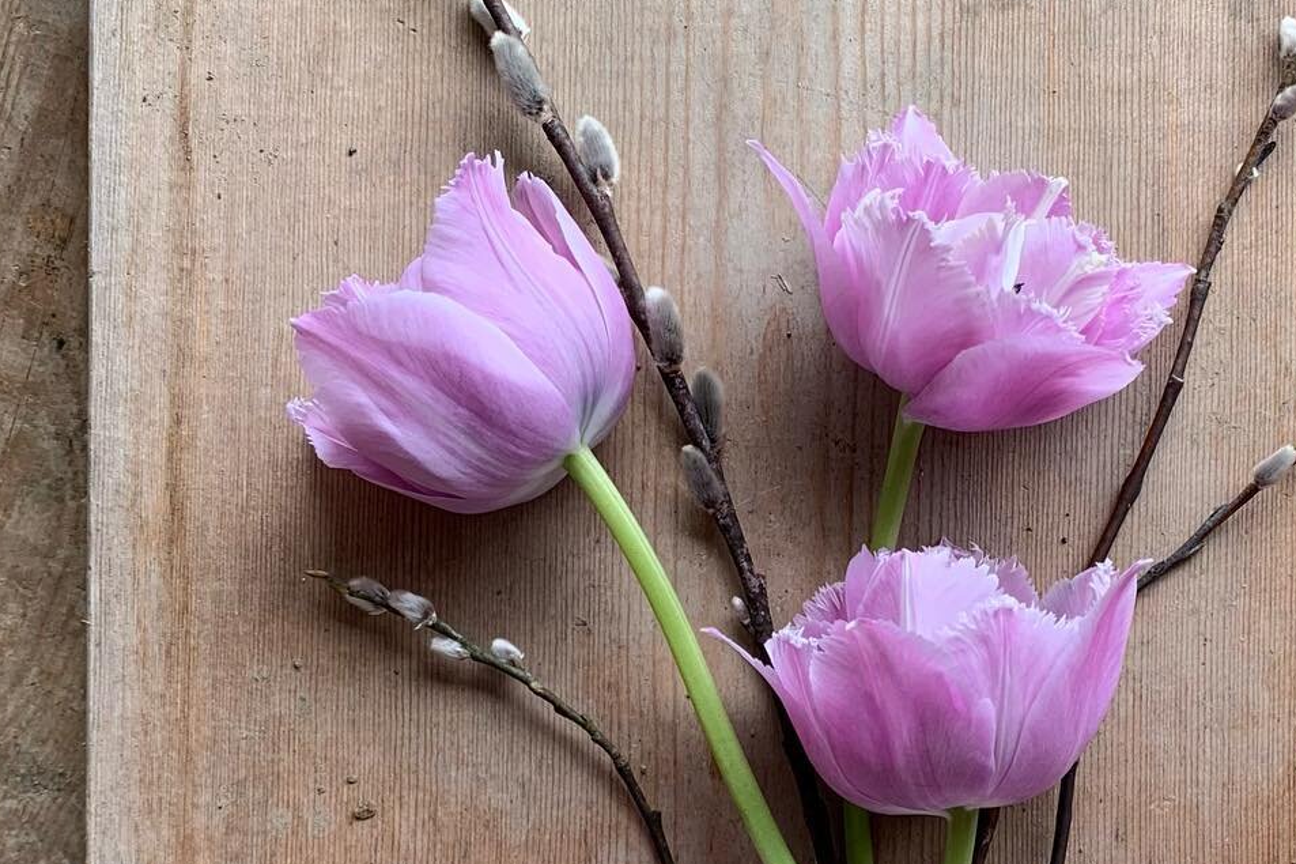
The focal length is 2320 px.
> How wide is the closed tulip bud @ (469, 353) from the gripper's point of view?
Roughly 57 mm
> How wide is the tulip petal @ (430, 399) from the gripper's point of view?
Roughly 32 mm
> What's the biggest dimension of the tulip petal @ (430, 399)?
Roughly 53 mm
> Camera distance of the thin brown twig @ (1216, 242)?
Roughly 441 mm
